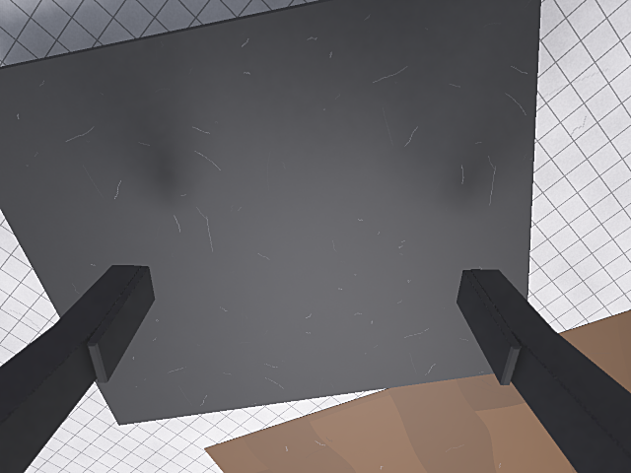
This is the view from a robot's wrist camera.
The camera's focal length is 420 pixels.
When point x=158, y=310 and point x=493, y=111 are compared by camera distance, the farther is point x=158, y=310.
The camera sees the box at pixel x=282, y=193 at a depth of 14.6 cm.
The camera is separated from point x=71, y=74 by 12.9 cm.
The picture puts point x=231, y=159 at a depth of 14.0 cm.
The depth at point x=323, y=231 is 15.2 cm.
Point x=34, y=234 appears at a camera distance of 15.2 cm.
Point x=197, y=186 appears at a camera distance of 14.4 cm.
